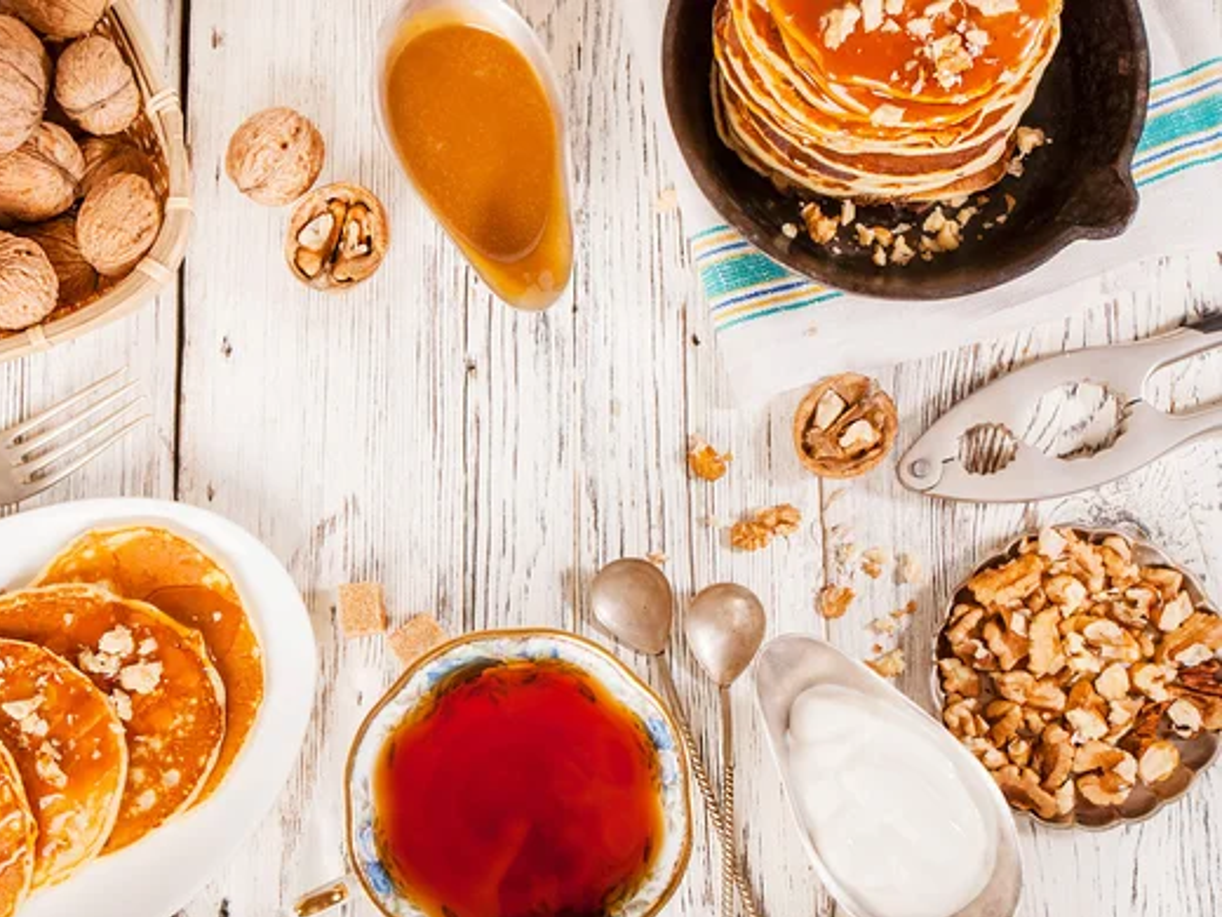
how long is the white cream in bowl at (887,807) actually, not in the image
Approx. 90 mm
What's the grasp width for the amber liquid in bowl at (482,151)?
Approx. 53 mm
Measure the pancake with caramel at (132,685) for me, longest side.
Approx. 85 mm
How far away does the amber liquid in bowl at (482,151) sit from the point where this was shot?
Approx. 673 mm
width check, the white cream in bowl at (887,807) vs 33 mm: is it wider
Write 1 for yes and 0 for no.
1
I'd like to know the width of the crushed walnut topping at (1079,671).
Approx. 97 mm
Give an estimate of the overall length of the amber liquid in bowl at (482,151).
Approx. 105 mm
What's the camera's distance to the crushed walnut topping at (1079,671)?
Approx. 676 mm
